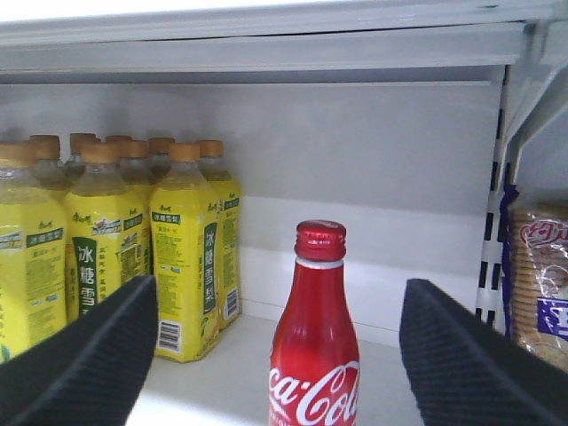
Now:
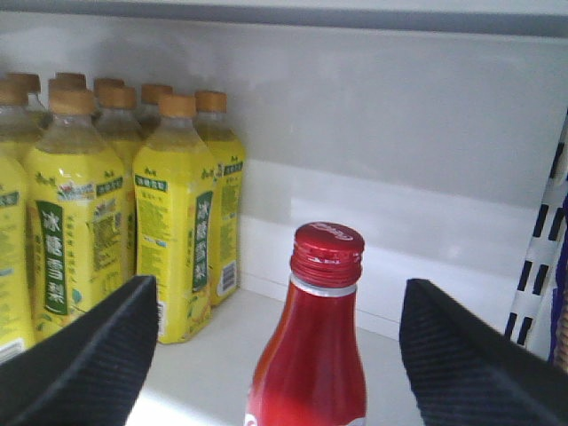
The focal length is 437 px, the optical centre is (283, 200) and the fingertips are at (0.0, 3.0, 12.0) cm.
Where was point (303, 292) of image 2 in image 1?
[305, 268]
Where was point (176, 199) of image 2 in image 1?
[188, 229]
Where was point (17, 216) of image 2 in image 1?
[61, 248]
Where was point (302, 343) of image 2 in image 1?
[307, 306]
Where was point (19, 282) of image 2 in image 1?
[61, 307]
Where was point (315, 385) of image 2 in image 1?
[319, 336]
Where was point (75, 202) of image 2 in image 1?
[107, 235]
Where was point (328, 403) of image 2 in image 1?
[330, 349]
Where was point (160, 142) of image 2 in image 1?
[172, 182]
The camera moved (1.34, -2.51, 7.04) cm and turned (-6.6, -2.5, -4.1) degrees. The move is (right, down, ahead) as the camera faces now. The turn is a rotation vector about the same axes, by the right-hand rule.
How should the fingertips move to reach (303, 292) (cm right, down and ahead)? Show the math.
Same point in image 1: (305, 268)
Lens distortion: small
Without the rotation = (305, 268) rotated by (6.6, 2.5, 4.1) degrees = (321, 219)
Parallax in y = 219 - 292 = -73 px
Pixels from centre = 219 - 200 = 19 px
Depth = (focal length * move down - pixels from centre * move ahead) / parallax = (437 * (-2.51) - 19 * 7.04) / (-73) = (-1096.87 - 133.76) / (-73) = -1230.63 / (-73) = 16.9 cm
Right of the camera = (x - centre x) * depth / focal length = (303 - 283) * 16.9 / 437 = 0.8 cm
Down from the camera = (y - centre y) * depth / focal length = (292 - 200) * 16.9 / 437 = 3.6 cm
From the fingertips = (right, down, depth) - fingertips = (0.8, 3.6, 16.9) - (0.0, 3.0, 12.0) = (0.8, 0.6, 4.9) cm
Is that point where the fingertips would close? no
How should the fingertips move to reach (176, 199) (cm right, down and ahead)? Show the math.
Same point in image 1: (188, 229)
Lens distortion: small
Without the rotation = (188, 229) rotated by (6.6, 2.5, 4.1) degrees = (208, 172)
Parallax in x = 208 - 176 = 32 px
Pixels from centre = 208 - 283 = -75 px
Depth = (focal length * move right - pixels from centre * move ahead) / parallax = (437 * 1.34 - (-75) * 7.04) / 32 = (585.58 - (-528)) / 32 = 1113.58 / 32 = 34.8 cm
Right of the camera = (x - centre x) * depth / focal length = (176 - 283) * 34.8 / 437 = -8.5 cm
Down from the camera = (y - centre y) * depth / focal length = (199 - 200) * 34.8 / 437 = -0.1 cm
From the fingertips = (right, down, depth) - fingertips = (-8.5, -0.1, 34.8) - (0.0, 3.0, 12.0) = (-8.5, -3.1, 22.8) cm
Is that point where the fingertips would close? no
